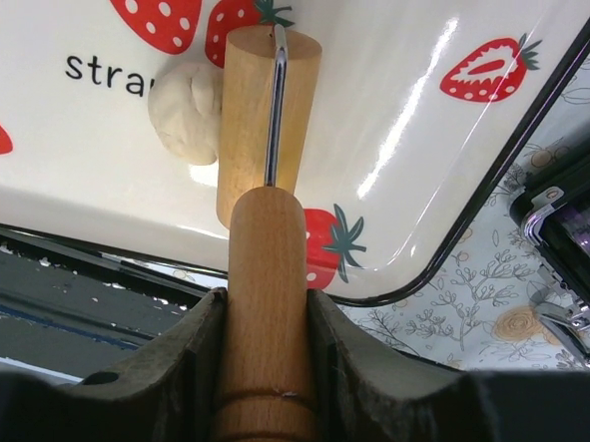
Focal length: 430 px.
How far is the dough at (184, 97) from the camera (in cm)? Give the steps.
Actual size ≈ 4.6 cm
Opposite edges: (181, 157), (186, 63)
Apparent size = √((186 − 181)² + (157 − 63)²) = 94 px
Distance from the camera = focal length × actual size ÷ apparent size = 430 × 4.6 ÷ 94 = 21.0 cm
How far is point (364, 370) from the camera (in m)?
0.078
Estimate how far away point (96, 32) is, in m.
0.203
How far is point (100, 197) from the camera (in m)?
0.259
